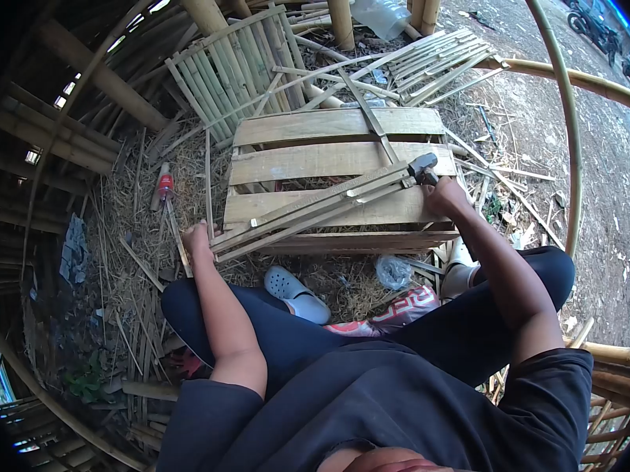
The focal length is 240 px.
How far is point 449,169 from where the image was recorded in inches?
20.73

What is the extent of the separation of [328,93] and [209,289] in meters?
0.908

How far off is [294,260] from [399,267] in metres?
0.382

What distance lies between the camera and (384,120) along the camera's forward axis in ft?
1.913

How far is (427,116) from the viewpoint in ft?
1.869

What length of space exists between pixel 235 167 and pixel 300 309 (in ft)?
1.527

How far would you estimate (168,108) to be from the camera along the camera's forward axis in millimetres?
1112

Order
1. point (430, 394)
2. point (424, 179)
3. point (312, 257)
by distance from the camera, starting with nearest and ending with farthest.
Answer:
point (430, 394) → point (424, 179) → point (312, 257)

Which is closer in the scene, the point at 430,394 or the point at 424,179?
the point at 430,394

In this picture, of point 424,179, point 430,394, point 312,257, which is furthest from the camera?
point 312,257

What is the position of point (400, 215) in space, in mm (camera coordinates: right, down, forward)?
(196, -47, 532)

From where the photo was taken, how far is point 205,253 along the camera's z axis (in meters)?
0.517

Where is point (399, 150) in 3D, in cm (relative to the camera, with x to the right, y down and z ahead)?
(21.6, -21.9, 56.6)

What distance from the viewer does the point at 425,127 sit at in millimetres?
560

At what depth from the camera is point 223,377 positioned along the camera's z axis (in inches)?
13.07

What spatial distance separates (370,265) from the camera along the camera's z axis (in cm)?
85.6

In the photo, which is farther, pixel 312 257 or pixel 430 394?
pixel 312 257

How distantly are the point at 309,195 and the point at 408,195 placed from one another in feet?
0.762

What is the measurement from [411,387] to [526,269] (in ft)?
0.848

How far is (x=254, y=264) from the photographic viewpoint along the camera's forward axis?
92.5cm

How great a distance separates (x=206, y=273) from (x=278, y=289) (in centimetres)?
38.3

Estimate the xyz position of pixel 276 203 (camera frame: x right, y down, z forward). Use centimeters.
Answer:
(-9.3, -7.7, 57.8)
